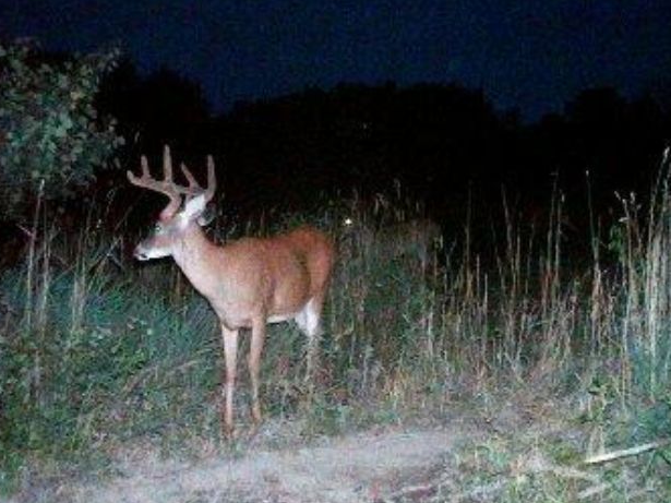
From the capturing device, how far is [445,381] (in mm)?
8775

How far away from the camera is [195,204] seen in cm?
929

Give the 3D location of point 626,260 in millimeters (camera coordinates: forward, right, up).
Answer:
(8216, 1920, -58)

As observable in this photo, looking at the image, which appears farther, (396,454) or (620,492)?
(396,454)

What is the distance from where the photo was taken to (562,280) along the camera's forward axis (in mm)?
15739

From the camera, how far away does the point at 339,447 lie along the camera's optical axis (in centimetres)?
789

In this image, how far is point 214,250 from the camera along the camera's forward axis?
373 inches

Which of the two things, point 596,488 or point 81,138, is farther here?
point 81,138

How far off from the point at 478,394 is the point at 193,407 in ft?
6.50

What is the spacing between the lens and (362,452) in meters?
7.77

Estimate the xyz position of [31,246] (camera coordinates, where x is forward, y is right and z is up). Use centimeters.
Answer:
(816, -196, 4)

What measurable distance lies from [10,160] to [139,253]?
2.23 m

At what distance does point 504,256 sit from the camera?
18.4 metres

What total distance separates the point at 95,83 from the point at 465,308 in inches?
136

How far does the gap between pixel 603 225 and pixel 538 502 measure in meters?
16.9

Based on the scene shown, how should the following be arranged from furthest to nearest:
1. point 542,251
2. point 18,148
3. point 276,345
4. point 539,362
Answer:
point 542,251 > point 276,345 > point 539,362 > point 18,148

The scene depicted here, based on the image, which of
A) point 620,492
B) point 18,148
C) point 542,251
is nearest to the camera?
point 620,492

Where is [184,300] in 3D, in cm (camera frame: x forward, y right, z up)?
(1093, -130, -43)

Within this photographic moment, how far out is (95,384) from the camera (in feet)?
26.6

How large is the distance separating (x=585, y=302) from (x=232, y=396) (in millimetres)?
4256

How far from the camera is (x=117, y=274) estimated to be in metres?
11.8

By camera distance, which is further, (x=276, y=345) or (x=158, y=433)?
(x=276, y=345)

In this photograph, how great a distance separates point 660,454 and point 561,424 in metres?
1.35
